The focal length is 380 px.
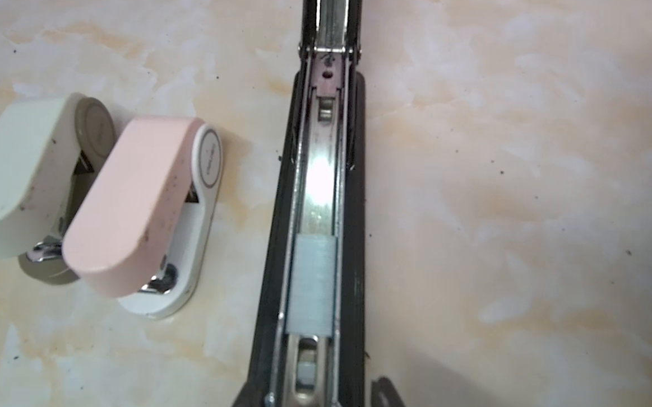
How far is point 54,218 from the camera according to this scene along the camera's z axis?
0.120 m

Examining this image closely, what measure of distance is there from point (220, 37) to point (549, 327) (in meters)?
0.183

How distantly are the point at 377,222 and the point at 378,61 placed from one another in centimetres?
7.8

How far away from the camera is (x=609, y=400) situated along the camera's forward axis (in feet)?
0.393

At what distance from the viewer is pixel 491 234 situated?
0.465 ft

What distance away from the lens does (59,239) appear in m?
0.129

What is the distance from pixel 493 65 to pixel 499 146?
43mm

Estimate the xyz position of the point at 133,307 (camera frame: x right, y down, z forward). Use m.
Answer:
(-0.065, 0.033, 0.127)

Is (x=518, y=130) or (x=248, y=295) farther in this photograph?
(x=518, y=130)

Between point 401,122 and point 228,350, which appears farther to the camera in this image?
point 401,122

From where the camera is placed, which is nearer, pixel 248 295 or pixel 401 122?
pixel 248 295

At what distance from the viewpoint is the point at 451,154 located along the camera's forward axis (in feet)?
0.512

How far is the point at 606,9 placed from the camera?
18.9cm

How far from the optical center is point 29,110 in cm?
12.9

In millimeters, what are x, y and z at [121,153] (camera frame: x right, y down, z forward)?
(-66, -15, 118)

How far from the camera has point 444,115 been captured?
16.4 cm

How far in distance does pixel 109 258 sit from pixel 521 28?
200 mm

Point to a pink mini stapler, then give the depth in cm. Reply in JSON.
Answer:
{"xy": [139, 203], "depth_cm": 10.8}

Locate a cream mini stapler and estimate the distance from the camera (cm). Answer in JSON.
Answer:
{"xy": [28, 181], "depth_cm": 11.1}
